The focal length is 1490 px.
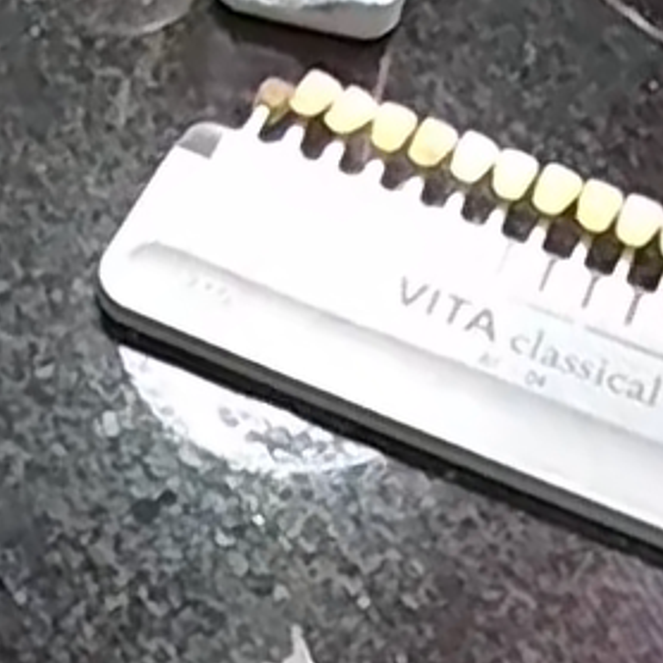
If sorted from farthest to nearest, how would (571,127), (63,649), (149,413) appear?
(571,127), (149,413), (63,649)

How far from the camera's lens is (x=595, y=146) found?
0.31 m

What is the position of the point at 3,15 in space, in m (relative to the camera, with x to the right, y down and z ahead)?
(-0.069, -0.066, 0.310)

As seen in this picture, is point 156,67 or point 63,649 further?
point 156,67

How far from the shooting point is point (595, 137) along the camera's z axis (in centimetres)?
31.2

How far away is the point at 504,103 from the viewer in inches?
12.33

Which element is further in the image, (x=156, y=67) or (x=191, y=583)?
(x=156, y=67)

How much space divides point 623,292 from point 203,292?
79 millimetres

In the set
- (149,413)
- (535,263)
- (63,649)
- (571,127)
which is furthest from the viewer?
(571,127)

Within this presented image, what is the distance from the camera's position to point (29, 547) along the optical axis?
0.791ft

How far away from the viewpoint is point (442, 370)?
26.5 centimetres

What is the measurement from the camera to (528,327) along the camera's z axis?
0.27m

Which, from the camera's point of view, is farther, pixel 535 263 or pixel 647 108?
pixel 647 108

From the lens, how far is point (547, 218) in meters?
0.29

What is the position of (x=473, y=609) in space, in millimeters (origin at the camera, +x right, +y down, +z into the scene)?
(23, 45, 245)

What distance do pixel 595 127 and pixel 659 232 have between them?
0.04m

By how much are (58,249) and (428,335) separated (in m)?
0.07

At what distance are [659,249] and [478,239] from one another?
0.04 metres

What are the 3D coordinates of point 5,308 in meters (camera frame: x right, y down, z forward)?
(-0.058, -0.004, 0.267)

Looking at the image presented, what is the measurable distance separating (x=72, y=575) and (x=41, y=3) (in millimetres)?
133

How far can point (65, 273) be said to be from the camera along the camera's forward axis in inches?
10.75

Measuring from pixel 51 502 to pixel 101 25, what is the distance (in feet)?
0.37

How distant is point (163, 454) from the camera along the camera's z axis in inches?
10.00
